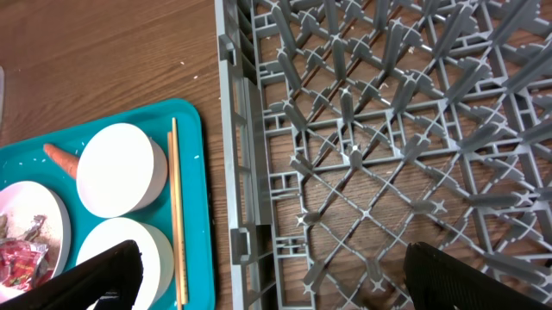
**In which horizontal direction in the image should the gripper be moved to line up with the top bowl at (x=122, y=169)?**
left

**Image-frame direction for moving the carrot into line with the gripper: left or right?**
right

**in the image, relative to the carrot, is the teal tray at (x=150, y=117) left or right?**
right

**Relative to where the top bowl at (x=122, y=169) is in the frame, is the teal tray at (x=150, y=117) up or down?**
up

